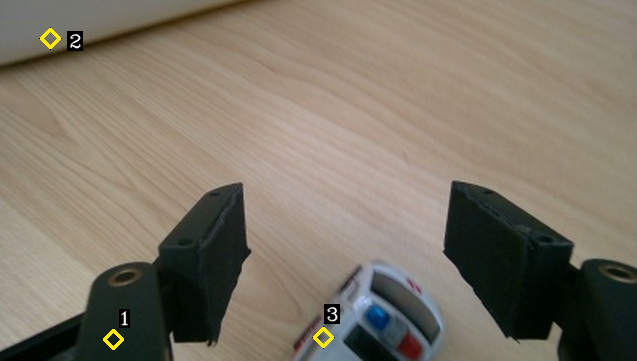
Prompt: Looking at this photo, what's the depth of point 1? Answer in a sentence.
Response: The depth of point 1 is 49 millimeters.

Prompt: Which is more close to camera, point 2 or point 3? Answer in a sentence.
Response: Of point 3 and point 2, the one nearer the lens is point 3.

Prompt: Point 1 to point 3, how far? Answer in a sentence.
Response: The Euclidean distance from point 1 to point 3 measures 73 millimeters.

